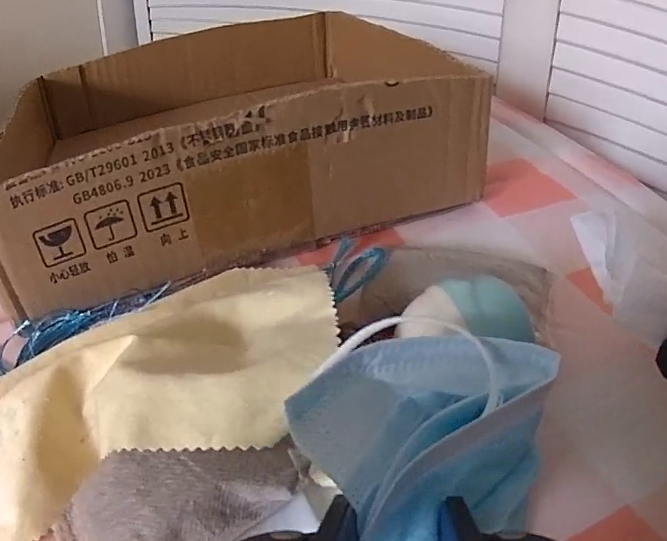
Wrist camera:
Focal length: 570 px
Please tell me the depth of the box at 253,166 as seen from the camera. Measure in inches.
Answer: 9.7
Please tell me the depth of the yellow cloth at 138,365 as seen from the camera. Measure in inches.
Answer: 6.8
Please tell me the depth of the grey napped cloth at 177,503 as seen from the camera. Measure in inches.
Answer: 5.8
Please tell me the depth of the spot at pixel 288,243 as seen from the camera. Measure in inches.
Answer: 10.9
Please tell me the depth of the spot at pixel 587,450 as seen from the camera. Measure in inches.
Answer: 7.0
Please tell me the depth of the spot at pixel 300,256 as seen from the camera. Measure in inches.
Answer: 11.2
